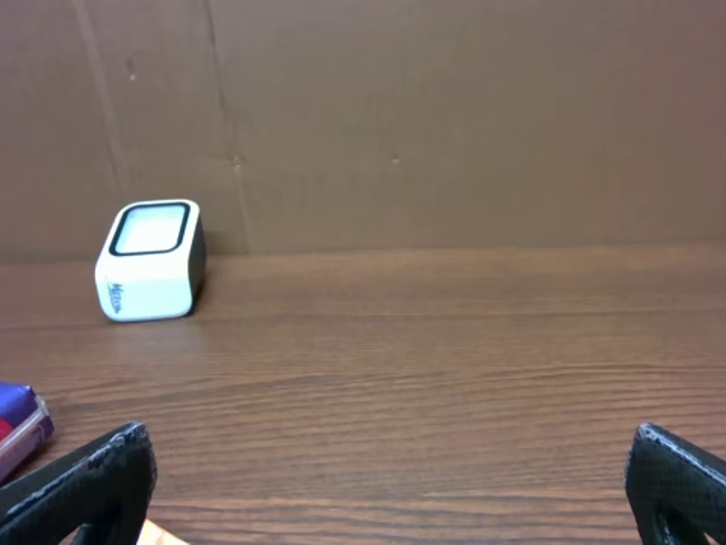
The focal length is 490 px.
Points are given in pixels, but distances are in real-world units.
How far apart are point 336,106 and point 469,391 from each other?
0.361 metres

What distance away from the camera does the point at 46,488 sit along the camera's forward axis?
0.229 ft

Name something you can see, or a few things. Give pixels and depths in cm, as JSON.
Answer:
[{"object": "scanner", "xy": [150, 261], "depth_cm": 49.2}]

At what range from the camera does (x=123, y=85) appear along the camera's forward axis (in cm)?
57.1

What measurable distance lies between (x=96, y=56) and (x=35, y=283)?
27.5 cm

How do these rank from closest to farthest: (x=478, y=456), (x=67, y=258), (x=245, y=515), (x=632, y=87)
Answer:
(x=245, y=515), (x=478, y=456), (x=632, y=87), (x=67, y=258)

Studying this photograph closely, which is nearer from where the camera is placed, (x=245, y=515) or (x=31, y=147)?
(x=245, y=515)

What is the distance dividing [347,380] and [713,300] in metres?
0.385

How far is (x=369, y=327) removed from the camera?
0.473 metres

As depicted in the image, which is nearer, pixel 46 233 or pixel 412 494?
pixel 412 494

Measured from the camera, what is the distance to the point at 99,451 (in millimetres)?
81

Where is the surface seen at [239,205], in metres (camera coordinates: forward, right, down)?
(0.629, -0.155, -0.085)

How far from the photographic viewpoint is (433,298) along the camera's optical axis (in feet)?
1.693

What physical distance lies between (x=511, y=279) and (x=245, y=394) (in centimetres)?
31.5

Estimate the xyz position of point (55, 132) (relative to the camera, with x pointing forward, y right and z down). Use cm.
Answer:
(59.9, -36.6, -16.7)

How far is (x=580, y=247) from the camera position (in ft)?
2.037

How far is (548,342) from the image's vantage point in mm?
433

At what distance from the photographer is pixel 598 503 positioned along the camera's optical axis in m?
0.283
